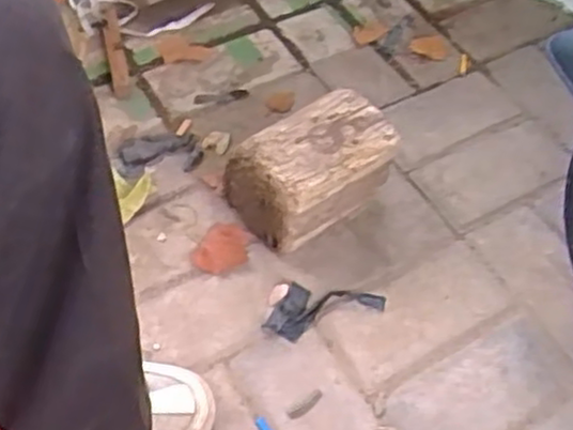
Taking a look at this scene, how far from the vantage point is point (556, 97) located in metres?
1.03

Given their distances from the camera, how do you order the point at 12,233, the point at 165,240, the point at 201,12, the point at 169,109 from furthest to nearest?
the point at 201,12, the point at 169,109, the point at 165,240, the point at 12,233

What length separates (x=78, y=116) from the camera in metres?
0.37

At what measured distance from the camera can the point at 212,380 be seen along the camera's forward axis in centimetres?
73.2

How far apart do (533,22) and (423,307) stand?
549 mm

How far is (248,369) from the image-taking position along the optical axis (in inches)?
29.18

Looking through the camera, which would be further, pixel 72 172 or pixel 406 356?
pixel 406 356

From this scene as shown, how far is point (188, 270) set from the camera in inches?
31.42

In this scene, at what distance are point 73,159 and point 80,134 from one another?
15mm

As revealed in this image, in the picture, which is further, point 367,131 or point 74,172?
point 367,131

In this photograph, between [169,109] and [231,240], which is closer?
[231,240]

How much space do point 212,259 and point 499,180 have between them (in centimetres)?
36.7

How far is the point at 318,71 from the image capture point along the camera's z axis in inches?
40.15

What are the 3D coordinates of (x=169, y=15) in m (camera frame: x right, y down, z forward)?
(-0.164, -0.279, 1.061)

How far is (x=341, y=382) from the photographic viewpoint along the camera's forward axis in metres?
0.74

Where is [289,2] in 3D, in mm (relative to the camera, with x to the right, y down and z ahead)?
(4, -308, 1105)

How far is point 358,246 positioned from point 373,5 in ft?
1.39

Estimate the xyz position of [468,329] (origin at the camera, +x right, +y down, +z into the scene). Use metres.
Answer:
(0.189, 0.119, 0.791)

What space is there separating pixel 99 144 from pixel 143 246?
43.9cm

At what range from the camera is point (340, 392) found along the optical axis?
2.417 feet

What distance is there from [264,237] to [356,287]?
0.365 ft

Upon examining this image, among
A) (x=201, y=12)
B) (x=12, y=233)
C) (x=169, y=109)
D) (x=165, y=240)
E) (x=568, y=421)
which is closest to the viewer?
(x=12, y=233)

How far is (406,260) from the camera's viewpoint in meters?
0.84
